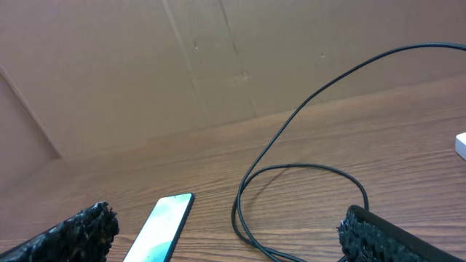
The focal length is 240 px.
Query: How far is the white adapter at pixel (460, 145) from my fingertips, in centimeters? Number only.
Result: 36.6
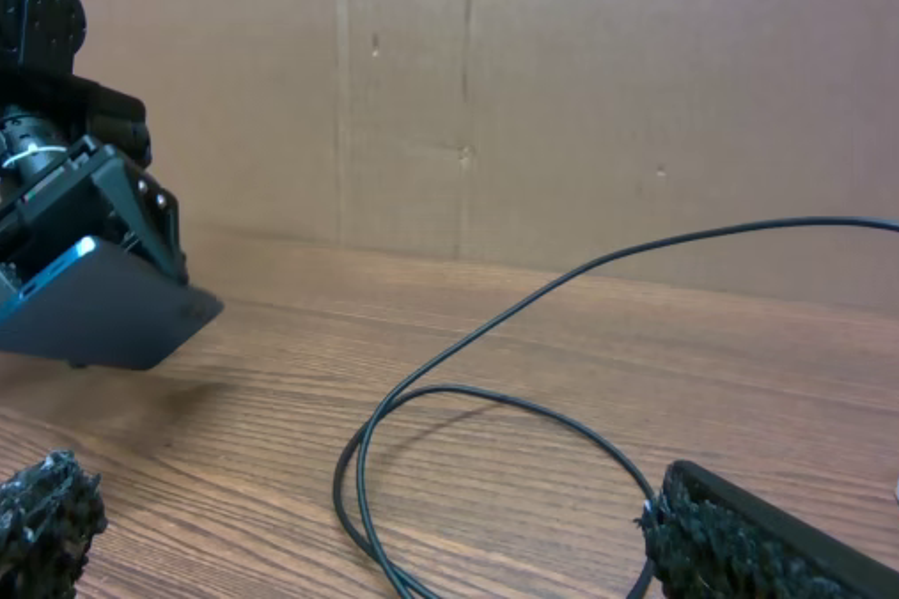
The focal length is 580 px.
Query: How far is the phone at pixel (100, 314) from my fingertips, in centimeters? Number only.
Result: 26.4
